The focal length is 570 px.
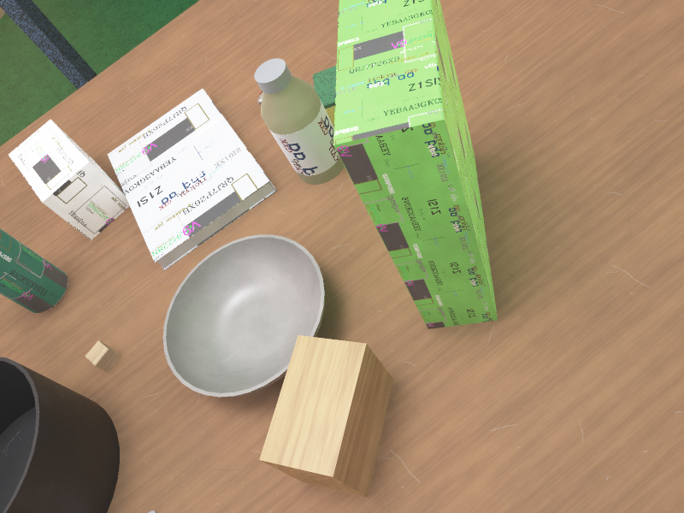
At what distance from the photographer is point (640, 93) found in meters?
0.501

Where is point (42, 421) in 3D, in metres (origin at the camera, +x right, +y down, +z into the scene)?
(-0.220, 0.122, 0.416)

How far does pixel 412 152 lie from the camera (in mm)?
281

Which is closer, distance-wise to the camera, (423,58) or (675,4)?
(423,58)

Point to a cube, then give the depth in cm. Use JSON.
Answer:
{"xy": [103, 356], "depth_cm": 52.8}

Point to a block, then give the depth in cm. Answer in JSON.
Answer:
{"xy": [329, 415], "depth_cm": 36.6}

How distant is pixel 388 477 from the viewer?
15.85 inches

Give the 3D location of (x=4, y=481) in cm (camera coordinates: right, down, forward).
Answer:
(-30.3, 20.3, 50.9)

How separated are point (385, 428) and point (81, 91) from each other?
2.293 ft

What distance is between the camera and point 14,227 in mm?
715

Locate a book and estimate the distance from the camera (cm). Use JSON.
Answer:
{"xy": [187, 178], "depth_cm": 62.4}

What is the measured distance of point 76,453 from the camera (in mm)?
439

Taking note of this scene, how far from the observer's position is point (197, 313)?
20.35 inches

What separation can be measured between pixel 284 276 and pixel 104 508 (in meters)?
0.240

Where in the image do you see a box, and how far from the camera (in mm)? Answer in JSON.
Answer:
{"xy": [413, 154], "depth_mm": 282}

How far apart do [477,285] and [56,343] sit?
1.438ft

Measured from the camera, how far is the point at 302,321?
491mm

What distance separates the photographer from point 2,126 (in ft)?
7.883

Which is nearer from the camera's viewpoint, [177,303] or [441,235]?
[441,235]

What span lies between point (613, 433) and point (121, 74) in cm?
77.4

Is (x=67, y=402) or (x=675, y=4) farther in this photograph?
(x=675, y=4)
